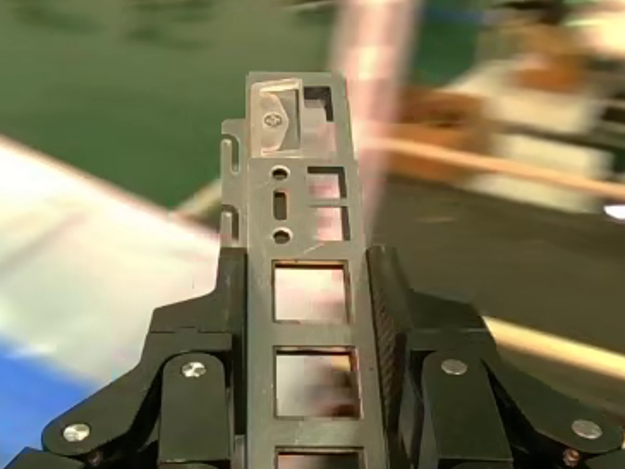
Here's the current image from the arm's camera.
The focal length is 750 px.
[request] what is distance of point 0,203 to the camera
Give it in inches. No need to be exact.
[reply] 22 inches.
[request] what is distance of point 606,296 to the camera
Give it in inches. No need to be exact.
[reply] 50 inches.
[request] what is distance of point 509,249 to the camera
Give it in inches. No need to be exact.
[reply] 54 inches.
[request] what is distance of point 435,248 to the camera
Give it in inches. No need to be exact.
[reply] 53 inches.
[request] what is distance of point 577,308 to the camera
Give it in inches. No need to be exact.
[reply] 48 inches.
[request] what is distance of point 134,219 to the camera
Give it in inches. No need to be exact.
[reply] 23 inches.
